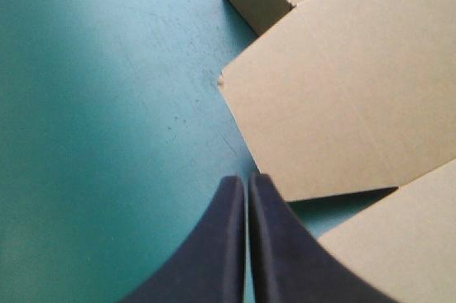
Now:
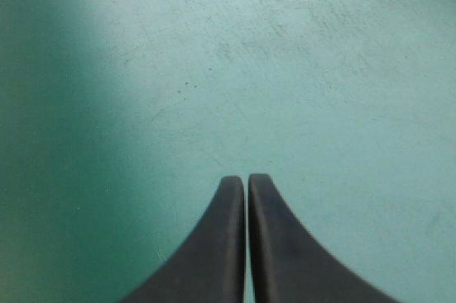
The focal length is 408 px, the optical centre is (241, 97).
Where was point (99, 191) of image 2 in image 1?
[107, 241]
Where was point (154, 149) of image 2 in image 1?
[152, 193]
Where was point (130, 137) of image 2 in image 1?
[129, 182]
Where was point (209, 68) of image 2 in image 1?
[196, 100]
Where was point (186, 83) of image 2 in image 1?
[175, 118]
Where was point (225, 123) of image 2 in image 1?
[215, 159]
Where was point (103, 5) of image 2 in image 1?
[84, 33]
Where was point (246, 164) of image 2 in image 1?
hidden
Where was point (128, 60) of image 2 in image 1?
[117, 96]
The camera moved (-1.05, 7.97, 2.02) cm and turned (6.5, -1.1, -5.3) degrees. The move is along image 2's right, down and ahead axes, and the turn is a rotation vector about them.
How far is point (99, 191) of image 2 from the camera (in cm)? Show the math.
Match in image 1: (107, 241)
Lens distortion: small
Without the rotation = (107, 241) rotated by (-6.5, 1.1, 5.3) degrees = (94, 281)
Shift in y = 281 - 191 = 90 px
Pixels from centre = 281 - 97 = 184 px
Depth = (focal length × move down - pixels from centre × move ahead) / shift = (408 × 7.97 - 184 × 2.02) / 90 = (3251.76 - 371.68) / 90 = 2880.08 / 90 = 32.0 cm
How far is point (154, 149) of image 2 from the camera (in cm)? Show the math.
Match in image 1: (152, 193)
Lens distortion: small
Without the rotation = (152, 193) rotated by (-6.5, 1.1, 5.3) degrees = (146, 234)
Shift in y = 234 - 149 = 85 px
Pixels from centre = 234 - 97 = 137 px
Depth = (focal length × move down - pixels from centre × move ahead) / shift = (408 × 7.97 - 137 × 2.02) / 85 = (3251.76 - 276.74) / 85 = 2975.02 / 85 = 35.0 cm
